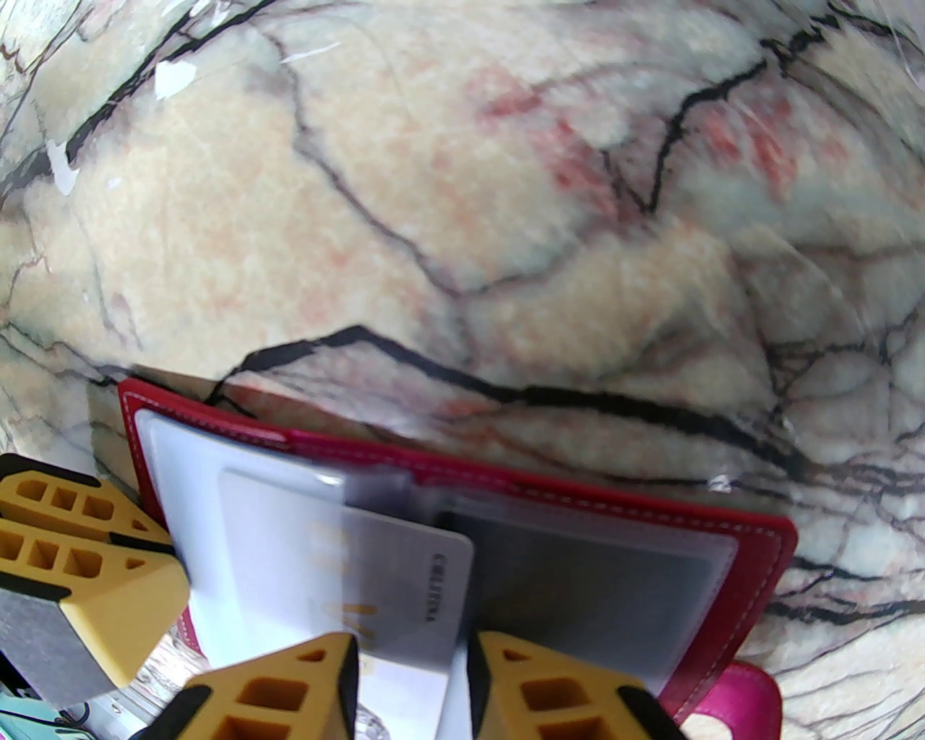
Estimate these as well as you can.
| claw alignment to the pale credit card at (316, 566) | Left by 0.9 inches / up by 0.2 inches |
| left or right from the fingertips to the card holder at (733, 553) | Right |
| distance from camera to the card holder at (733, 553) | 2.7 inches |
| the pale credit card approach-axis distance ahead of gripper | 0.3 inches |
